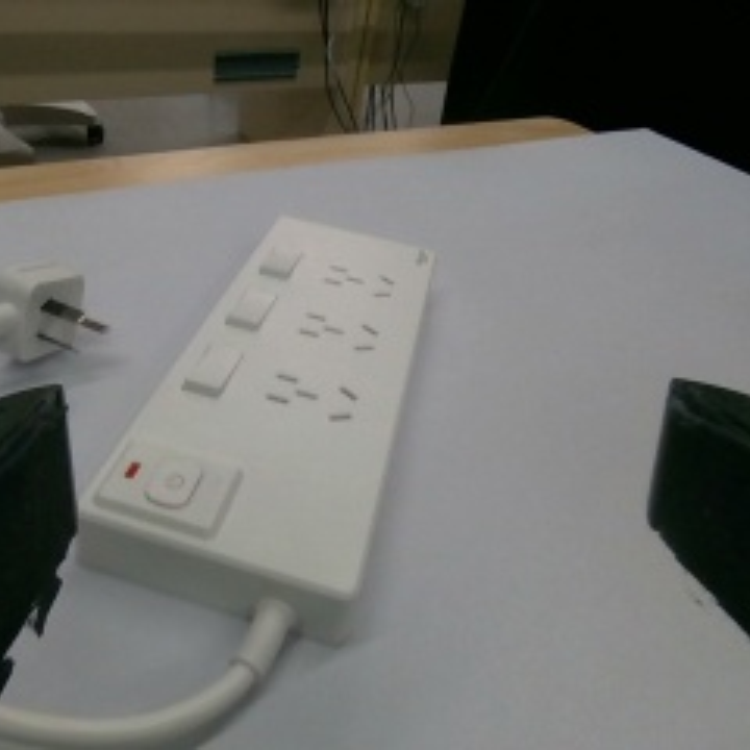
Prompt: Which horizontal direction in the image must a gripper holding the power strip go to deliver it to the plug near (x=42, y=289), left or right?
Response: left

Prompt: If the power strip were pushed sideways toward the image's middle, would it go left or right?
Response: right

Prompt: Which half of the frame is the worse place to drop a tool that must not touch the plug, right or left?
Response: left

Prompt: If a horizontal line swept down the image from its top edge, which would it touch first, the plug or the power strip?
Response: the plug

